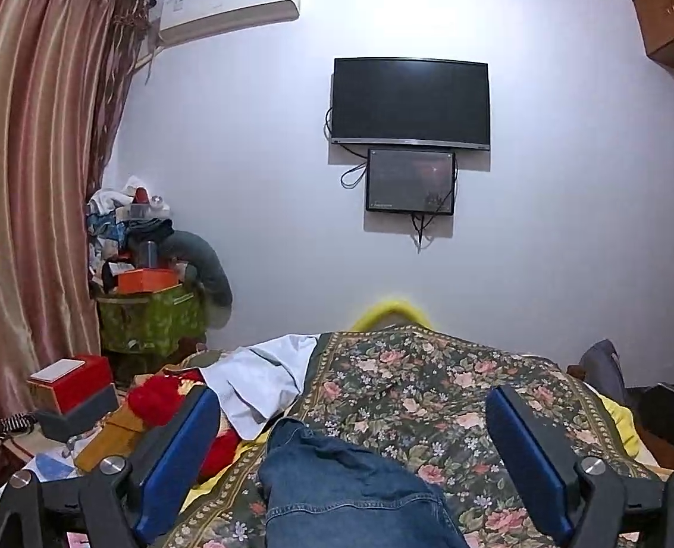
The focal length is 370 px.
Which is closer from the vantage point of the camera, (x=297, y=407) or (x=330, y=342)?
(x=297, y=407)

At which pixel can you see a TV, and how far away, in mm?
[411, 101], 1563 mm

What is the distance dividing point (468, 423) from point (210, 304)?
1652 millimetres

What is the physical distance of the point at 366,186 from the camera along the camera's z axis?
5.434 ft

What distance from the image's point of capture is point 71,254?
57.98 inches

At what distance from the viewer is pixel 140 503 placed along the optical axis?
61 mm

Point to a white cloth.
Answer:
[263,378]

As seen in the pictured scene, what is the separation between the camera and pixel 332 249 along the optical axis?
1.799 meters

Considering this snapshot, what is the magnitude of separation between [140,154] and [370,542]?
88.99 inches

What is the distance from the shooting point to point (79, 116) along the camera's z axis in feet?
4.830

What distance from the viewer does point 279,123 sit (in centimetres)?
174.9

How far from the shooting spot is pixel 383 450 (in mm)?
610

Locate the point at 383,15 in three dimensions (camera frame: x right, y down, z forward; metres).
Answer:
(0.224, -1.362, 1.566)

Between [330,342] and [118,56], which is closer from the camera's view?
[330,342]

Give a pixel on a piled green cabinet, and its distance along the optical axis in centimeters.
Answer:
[150, 318], 151.8 centimeters

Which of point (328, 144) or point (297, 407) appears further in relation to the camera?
point (328, 144)

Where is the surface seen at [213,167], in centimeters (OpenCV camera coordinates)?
(-67.0, -57.8, 184.5)

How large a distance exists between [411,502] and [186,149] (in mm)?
2002

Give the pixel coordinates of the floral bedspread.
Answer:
[471, 401]

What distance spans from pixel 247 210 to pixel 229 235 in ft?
0.555

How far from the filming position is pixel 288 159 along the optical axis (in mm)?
1770
